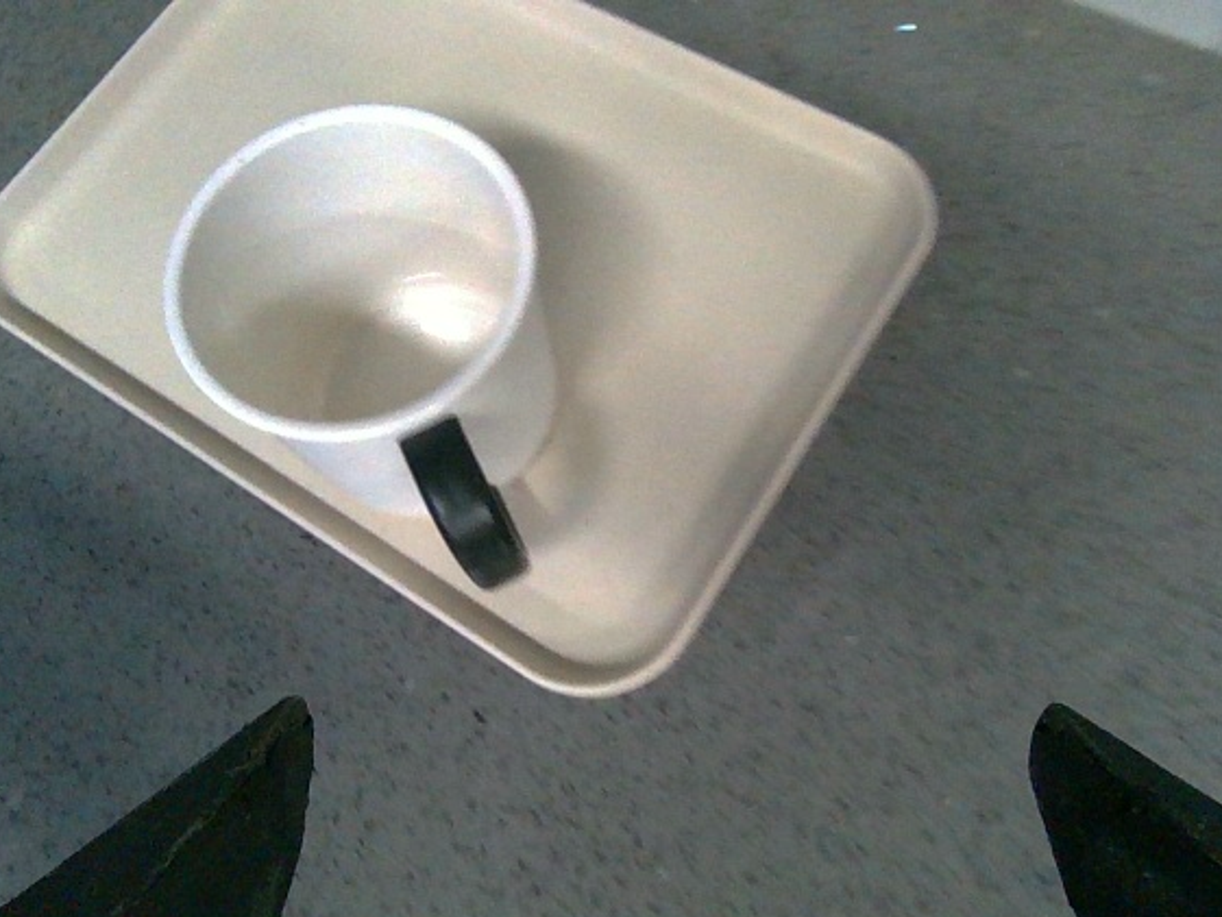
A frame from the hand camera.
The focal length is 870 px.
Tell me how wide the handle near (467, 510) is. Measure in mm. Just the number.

16

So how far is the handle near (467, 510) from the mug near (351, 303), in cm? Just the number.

12.3

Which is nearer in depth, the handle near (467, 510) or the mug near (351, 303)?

handle

